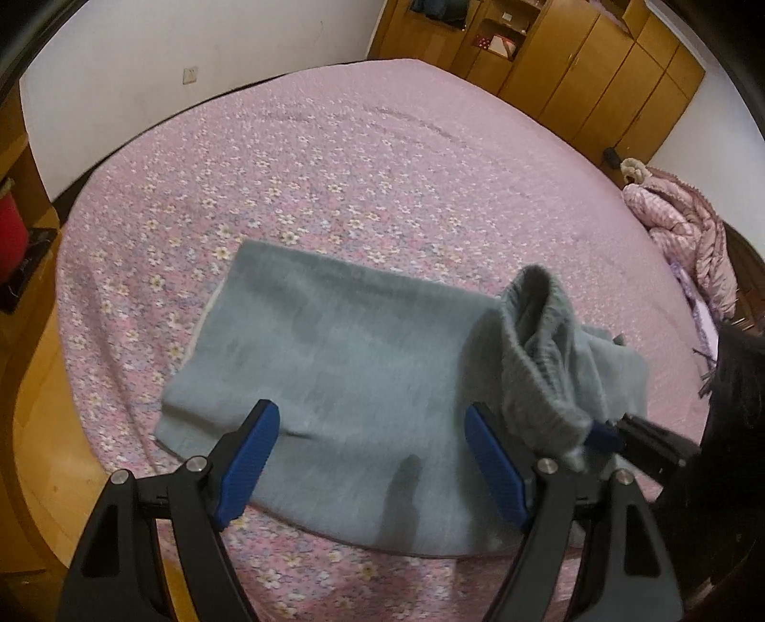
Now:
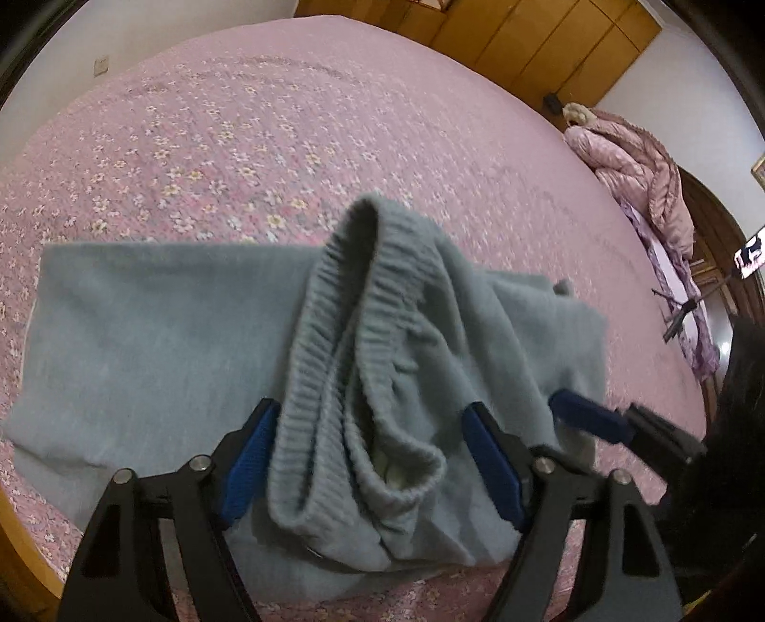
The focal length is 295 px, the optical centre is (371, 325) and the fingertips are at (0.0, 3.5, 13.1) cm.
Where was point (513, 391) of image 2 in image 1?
[592, 405]
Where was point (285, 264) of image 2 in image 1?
[463, 303]
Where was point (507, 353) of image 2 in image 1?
[589, 378]
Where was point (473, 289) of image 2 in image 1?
[574, 333]
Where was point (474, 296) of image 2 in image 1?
[575, 337]
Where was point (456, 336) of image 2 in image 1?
[565, 363]
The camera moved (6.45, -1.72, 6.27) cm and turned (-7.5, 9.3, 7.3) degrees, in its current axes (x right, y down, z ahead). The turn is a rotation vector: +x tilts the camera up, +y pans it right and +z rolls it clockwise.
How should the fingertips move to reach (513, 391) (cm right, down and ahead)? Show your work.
In image 1: (592, 405)
Lens distortion: too large to triangulate
Depth by eye: about 13.0 cm
Right of the camera: about 7.0 cm
Down from the camera: about 3.2 cm
Offset = (right, down, depth) - fingertips = (7.0, 3.2, 13.0) - (0.0, 3.5, 13.1) = (7.0, -0.3, -0.1) cm
Would closing now pinch that exact spot? no
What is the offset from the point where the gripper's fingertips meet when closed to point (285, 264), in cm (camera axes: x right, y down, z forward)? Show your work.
In image 1: (463, 303)
Lens distortion: small
Without the rotation = (463, 303) rotated by (7.5, -9.3, -7.3) degrees = (408, 257)
Shift in x = 408 - 285 = 123 px
Pixels from centre = 408 - 371 = 37 px
Depth = (focal length * move right - pixels from centre * move ahead) / shift = (295 * 6.45 - 37 * 6.27) / 123 = (1902.75 - 231.99) / 123 = 1670.76 / 123 = 13.6 cm
Right of the camera: about -4.1 cm
Down from the camera: about -2.9 cm
Offset = (right, down, depth) - fingertips = (-4.1, -2.9, 13.6) - (0.0, 3.5, 13.1) = (-4.1, -6.4, 0.5) cm
Would closing now pinch that exact spot? no
